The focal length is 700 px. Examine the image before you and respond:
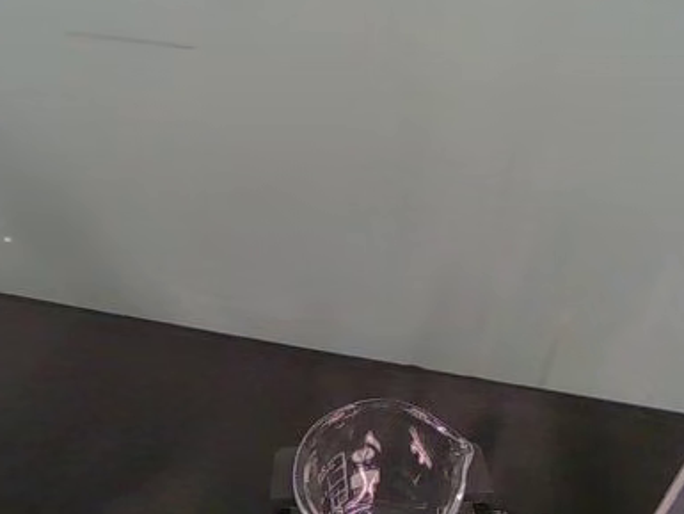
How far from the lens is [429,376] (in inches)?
12.35

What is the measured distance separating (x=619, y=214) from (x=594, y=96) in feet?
0.43

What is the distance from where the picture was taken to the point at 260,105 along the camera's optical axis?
0.66 m

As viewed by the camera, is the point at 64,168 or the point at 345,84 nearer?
the point at 345,84

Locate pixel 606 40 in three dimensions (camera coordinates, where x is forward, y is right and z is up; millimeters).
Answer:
(559, 216, 177)

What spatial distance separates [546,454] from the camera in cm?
28.5

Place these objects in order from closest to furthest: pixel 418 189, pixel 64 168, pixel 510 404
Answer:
pixel 510 404 < pixel 418 189 < pixel 64 168

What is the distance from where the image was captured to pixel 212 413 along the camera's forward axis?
29.0cm

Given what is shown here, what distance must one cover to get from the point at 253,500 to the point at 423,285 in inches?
21.04

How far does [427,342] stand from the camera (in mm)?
837

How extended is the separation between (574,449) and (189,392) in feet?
0.53

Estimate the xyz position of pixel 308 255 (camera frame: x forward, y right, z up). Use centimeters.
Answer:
(77.4, -3.7, 0.2)

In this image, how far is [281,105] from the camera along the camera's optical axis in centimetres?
65.6

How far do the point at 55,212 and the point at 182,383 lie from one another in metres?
0.56

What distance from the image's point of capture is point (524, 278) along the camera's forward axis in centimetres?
74.5

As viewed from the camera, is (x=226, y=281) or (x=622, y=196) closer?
(x=622, y=196)

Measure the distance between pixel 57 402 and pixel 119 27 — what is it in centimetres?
44.5

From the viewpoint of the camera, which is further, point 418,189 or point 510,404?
point 418,189

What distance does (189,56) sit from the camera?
638mm

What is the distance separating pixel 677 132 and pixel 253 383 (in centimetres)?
47.3

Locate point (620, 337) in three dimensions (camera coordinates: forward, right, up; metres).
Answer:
(0.775, 0.310, -0.089)

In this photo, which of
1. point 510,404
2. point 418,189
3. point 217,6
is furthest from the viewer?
point 418,189

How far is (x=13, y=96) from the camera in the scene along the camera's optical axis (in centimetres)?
69.9
